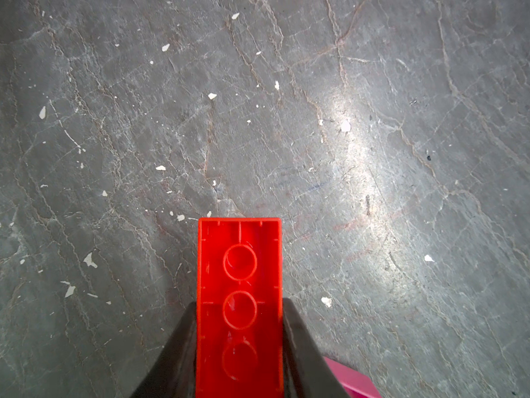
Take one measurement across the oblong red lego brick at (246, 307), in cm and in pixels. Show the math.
Actual size ≈ 3.0 cm
Edge pixels: (197, 307), (281, 307)
Apparent size = 281 - 197 = 84 px
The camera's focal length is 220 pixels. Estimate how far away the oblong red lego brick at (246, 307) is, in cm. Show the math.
Distance = focal length · actual size / apparent size = 220 · 3.0 / 84 = 7.9 cm
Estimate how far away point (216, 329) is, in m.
0.079
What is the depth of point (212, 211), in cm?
15.7
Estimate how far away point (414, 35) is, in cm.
15.5
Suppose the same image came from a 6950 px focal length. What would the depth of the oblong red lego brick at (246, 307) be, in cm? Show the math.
Distance = focal length · actual size / apparent size = 6950 · 3.0 / 84 = 248.2 cm
